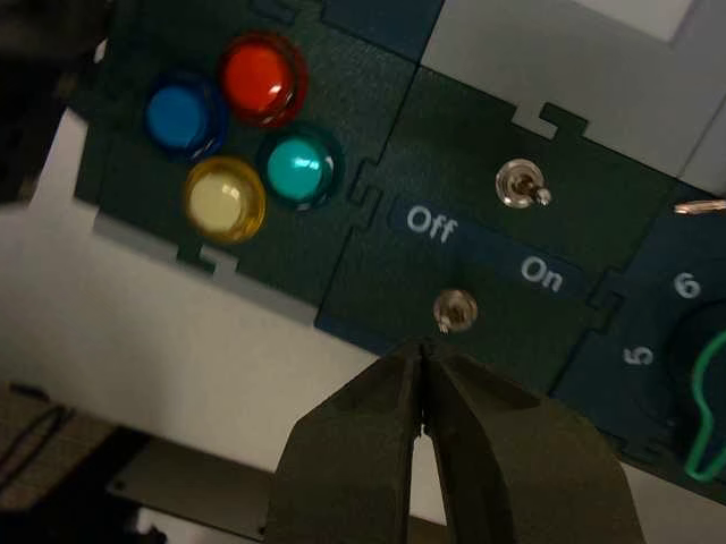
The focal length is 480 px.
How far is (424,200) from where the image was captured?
7.05 inches

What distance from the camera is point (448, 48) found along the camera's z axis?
0.538 feet

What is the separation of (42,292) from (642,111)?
341mm

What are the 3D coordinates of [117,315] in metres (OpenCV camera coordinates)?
(-0.152, 0.027, 0.307)

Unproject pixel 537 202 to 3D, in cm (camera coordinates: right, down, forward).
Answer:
(6.4, -2.5, 17.3)

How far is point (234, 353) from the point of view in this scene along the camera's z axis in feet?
0.983

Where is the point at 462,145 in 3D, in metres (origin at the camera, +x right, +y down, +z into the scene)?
(0.036, -0.045, 0.172)

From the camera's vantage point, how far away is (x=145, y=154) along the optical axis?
191mm

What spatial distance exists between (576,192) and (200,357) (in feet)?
0.784

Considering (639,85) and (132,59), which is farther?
(132,59)

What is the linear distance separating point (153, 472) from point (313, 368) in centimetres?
18.4

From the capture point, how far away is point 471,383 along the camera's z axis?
0.329 ft

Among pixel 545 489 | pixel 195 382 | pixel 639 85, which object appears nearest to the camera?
pixel 545 489

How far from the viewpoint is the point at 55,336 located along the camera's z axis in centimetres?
32.1

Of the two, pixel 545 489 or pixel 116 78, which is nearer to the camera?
pixel 545 489

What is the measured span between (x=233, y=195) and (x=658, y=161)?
153 mm

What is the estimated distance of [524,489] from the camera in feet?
0.222

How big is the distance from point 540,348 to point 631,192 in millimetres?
67

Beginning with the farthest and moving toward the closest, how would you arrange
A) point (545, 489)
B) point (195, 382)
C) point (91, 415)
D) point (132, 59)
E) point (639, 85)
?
point (91, 415)
point (195, 382)
point (132, 59)
point (639, 85)
point (545, 489)

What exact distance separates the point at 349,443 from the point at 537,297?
127 millimetres

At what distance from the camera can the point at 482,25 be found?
0.161m

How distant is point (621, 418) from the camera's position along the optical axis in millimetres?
190

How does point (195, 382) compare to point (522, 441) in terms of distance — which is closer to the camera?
point (522, 441)
